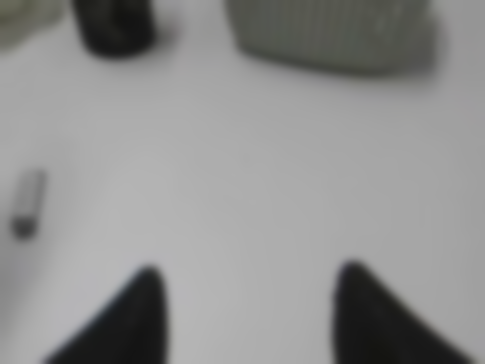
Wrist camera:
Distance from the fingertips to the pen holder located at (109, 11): 436 millimeters.
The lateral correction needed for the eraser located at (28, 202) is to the left.
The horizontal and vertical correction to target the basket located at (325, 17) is 72 millimeters to the right and 27 millimeters up.
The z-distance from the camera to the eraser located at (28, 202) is 396 millimeters.
